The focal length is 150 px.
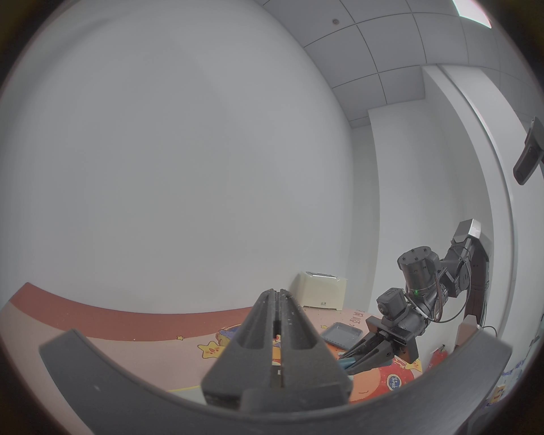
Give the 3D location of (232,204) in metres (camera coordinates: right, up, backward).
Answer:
(-0.135, 0.044, -0.473)

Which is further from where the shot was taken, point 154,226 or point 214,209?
point 214,209

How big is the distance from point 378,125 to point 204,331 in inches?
90.04

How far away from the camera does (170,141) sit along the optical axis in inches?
12.66

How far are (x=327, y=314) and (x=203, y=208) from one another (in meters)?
0.645

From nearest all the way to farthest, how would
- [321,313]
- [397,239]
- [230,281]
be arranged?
1. [230,281]
2. [321,313]
3. [397,239]

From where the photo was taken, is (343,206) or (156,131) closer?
(156,131)

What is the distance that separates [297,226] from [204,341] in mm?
599

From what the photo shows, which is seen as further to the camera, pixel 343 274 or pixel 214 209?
pixel 343 274

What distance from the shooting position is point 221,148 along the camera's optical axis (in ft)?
1.439

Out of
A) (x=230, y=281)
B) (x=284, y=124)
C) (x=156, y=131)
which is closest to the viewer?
(x=156, y=131)

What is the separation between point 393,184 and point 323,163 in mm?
850

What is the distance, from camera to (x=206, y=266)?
403mm

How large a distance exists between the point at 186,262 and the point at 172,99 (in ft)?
1.548

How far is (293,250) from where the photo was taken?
0.714m

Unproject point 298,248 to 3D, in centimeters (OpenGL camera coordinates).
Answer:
(12.6, -15.7, -74.1)

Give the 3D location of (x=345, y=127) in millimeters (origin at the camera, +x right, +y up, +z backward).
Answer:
(911, 1141, -1576)

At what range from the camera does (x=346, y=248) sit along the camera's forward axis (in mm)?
1316

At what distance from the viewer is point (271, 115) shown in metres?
0.604

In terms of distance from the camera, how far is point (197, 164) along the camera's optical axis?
38.5cm

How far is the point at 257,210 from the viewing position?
0.548 metres

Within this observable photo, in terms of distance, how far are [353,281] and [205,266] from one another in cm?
144.9

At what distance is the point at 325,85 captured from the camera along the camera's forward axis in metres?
1.212
